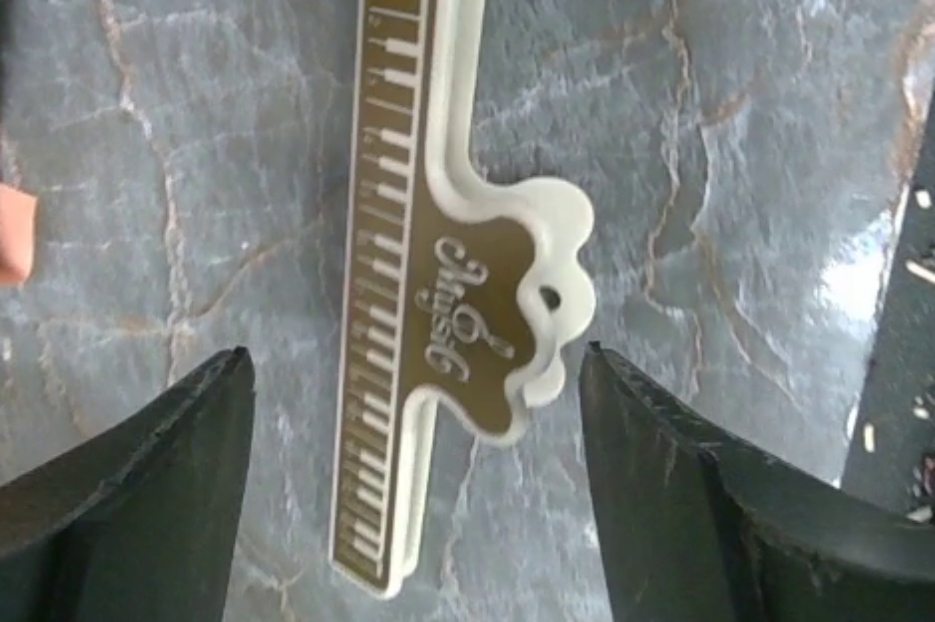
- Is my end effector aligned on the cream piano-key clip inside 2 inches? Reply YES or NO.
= YES
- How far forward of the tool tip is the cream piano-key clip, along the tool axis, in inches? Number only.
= 1.0
